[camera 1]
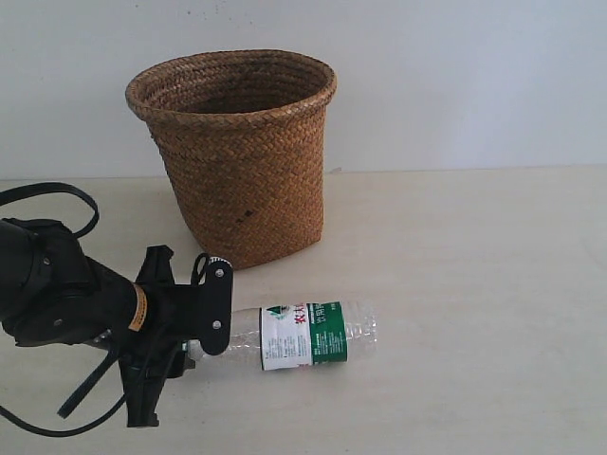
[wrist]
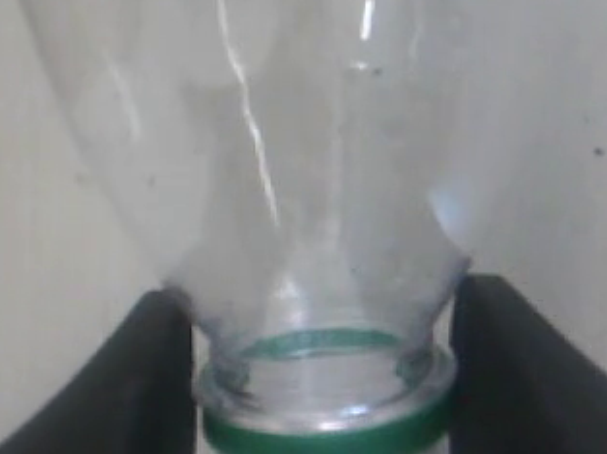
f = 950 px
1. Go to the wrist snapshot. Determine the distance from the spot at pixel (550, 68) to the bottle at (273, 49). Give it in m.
0.041 m.
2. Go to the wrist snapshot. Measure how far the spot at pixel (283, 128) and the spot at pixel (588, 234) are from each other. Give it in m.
0.047 m.
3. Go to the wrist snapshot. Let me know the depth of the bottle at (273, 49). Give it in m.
0.141 m.
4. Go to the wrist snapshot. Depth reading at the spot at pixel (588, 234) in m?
0.128 m.
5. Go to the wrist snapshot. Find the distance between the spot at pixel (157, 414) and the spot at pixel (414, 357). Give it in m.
0.034 m.
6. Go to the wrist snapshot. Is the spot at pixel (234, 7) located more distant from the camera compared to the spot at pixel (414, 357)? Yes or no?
Yes.
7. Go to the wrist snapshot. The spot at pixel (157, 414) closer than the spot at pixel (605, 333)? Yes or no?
Yes.
